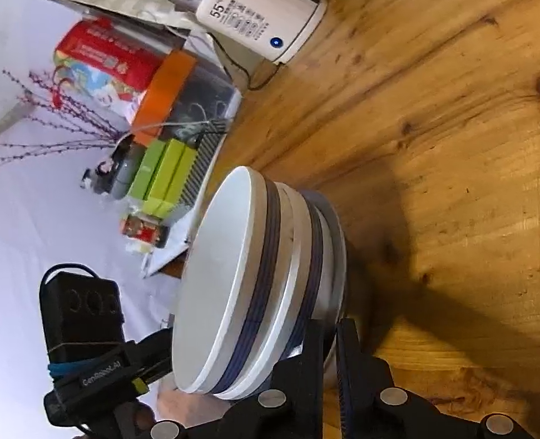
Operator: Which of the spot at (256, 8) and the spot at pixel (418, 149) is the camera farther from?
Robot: The spot at (256, 8) is the farther one.
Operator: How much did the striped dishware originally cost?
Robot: The photo does not show what the dishware cost, so its price cannot be determined.
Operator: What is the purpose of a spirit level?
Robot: A spirit level is used to check whether a surface is horizontal or vertical.
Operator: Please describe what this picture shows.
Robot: The picture shows a tilted view of stacked white dishware with dark stripes beside a black gripper, on a wooden surface with various colourful items in the background.
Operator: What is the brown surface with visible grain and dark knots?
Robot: A wooden tabletop
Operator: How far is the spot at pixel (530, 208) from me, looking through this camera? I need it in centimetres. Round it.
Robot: It's 10 cm away.
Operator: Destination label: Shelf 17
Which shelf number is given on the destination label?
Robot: The destination label gives shelf number 17.
